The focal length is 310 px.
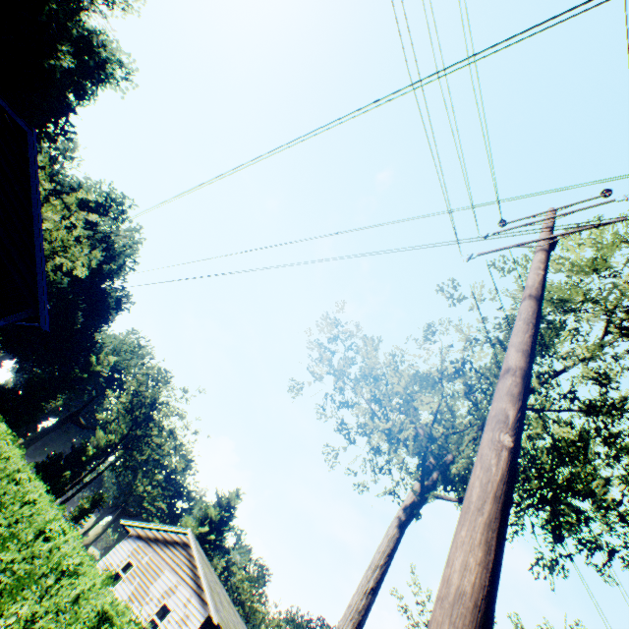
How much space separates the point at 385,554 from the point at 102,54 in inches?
2501

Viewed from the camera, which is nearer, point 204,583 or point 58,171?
point 204,583

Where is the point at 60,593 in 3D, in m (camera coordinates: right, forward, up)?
(-6.17, 7.63, -6.76)

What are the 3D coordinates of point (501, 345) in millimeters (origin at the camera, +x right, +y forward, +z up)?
(5521, 9273, -913)

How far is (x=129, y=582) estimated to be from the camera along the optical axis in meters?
19.9

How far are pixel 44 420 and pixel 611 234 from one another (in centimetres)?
10722

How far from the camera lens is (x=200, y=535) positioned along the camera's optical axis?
57.3m

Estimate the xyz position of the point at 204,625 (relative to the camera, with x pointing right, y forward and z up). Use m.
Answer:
(-5.87, 16.84, -16.66)

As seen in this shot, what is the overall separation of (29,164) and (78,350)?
52.1 m

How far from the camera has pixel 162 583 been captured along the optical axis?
63.2 ft

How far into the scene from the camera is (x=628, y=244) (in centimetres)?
776

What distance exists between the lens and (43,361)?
171ft

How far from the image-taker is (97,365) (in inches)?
2936

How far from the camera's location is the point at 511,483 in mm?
1709

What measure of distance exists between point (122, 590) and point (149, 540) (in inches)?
120

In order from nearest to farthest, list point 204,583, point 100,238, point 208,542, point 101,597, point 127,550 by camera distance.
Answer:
point 101,597
point 204,583
point 127,550
point 208,542
point 100,238

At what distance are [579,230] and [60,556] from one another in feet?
46.3

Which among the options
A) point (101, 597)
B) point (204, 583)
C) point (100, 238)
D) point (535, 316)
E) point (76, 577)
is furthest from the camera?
point (100, 238)

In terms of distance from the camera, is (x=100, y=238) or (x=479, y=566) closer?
(x=479, y=566)

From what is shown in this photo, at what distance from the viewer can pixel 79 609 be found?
7.24m

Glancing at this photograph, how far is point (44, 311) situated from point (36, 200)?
11.2ft

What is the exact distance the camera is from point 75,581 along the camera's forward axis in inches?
318

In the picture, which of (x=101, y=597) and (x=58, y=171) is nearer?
(x=101, y=597)
